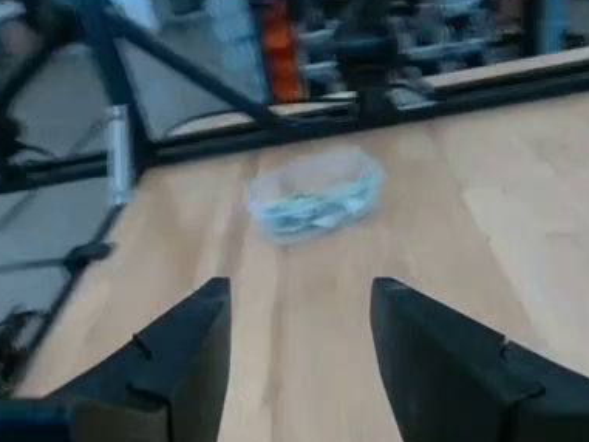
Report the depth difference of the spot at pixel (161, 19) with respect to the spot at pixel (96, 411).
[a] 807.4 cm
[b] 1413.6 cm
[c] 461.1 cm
c
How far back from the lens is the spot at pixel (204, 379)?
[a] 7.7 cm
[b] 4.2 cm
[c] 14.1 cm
a
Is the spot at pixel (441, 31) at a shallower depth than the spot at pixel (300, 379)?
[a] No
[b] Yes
a
